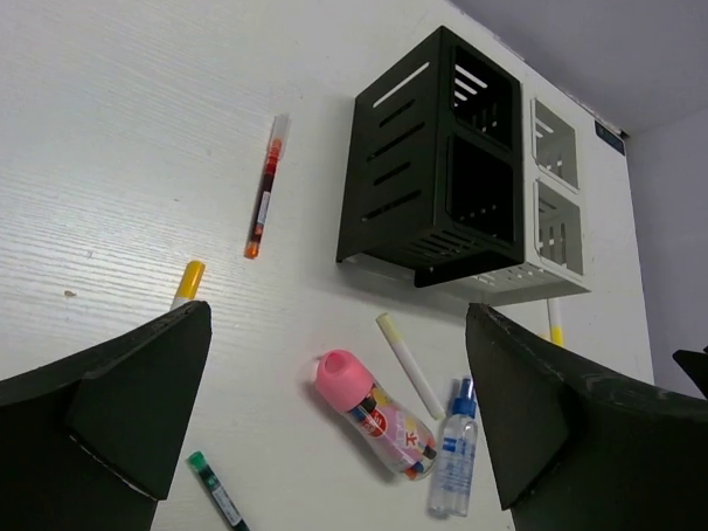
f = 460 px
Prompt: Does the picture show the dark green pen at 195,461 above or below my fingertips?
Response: below

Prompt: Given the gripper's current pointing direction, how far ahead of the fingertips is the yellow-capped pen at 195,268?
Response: 136 mm

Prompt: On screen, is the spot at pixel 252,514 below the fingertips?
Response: yes

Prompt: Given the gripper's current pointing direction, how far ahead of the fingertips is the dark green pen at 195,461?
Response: 13 mm

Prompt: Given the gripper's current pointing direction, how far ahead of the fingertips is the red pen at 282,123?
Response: 291 mm

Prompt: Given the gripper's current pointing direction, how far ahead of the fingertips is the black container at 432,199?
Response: 171 mm

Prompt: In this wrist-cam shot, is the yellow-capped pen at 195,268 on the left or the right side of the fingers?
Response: left

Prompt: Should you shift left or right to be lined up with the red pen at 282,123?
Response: left

